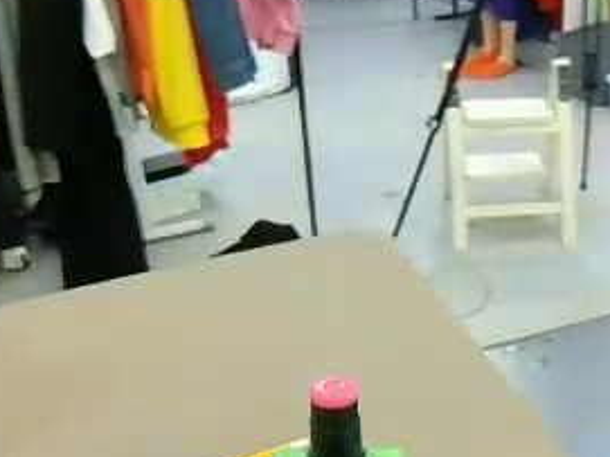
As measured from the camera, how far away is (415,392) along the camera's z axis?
66.3 cm

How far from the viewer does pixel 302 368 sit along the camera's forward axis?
715 mm

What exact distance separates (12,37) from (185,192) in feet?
5.46

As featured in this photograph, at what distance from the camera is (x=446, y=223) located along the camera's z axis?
3024 mm

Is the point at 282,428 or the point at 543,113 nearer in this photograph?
the point at 282,428

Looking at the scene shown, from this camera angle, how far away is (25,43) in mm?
1733

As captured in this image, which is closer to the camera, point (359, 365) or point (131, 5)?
point (359, 365)

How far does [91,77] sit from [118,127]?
16.4 cm

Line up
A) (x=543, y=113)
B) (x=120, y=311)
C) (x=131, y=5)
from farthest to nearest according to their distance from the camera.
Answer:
(x=543, y=113) → (x=131, y=5) → (x=120, y=311)

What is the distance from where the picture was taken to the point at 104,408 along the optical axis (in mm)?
689

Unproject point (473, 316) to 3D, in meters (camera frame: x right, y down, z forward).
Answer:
(0.519, 0.268, 2.473)

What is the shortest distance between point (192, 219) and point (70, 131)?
1.53 metres

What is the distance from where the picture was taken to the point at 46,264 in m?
3.09

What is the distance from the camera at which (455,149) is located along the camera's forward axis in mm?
2752

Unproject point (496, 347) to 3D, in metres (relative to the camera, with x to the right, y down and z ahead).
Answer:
(0.552, 0.342, 2.303)

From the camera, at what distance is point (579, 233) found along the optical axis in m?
2.85

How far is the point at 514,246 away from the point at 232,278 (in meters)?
2.11

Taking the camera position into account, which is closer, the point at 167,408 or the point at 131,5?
the point at 167,408

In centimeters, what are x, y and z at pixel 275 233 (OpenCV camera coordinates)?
(-8.5, 1.3, 237.6)

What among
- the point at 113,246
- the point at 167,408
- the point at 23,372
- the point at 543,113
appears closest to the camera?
the point at 167,408

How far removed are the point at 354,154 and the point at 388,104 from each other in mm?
706

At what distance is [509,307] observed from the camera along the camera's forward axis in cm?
248.5

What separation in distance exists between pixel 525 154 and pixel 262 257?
229.6cm
